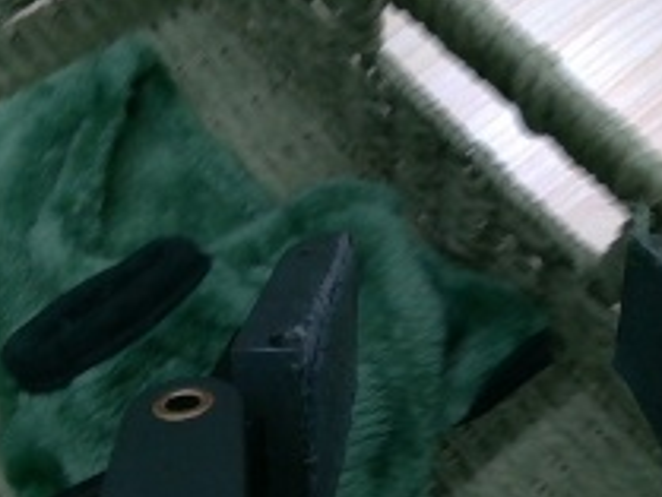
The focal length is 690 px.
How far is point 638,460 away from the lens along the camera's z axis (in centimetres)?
20.3

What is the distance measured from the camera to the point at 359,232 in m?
0.191

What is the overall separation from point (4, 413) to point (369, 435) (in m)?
0.107

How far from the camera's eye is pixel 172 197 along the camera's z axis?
9.59 inches

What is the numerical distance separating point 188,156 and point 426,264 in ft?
0.333

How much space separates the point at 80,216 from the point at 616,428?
182 millimetres

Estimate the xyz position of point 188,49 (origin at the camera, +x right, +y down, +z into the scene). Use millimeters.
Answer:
(-54, -78, 280)

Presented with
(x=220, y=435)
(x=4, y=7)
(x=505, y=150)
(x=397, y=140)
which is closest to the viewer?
(x=220, y=435)

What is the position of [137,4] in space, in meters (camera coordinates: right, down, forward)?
(-0.076, -0.099, 0.290)

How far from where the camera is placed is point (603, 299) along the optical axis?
0.167 metres

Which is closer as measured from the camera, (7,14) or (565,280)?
(565,280)

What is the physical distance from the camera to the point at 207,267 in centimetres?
19.0

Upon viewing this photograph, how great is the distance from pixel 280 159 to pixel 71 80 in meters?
0.072

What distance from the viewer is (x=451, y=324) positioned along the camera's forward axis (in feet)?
0.635

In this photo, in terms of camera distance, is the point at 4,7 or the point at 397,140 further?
the point at 4,7

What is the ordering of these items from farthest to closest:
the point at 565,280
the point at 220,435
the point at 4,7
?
the point at 4,7 > the point at 565,280 > the point at 220,435

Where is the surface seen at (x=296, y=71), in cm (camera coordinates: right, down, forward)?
(-1.2, -6.5, 25.7)

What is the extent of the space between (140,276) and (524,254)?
10.4 centimetres

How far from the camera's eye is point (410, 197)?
9.18 inches

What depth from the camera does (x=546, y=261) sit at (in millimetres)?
182

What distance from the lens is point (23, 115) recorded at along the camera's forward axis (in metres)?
0.237

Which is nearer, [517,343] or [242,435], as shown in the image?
[242,435]

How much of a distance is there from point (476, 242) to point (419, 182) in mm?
27
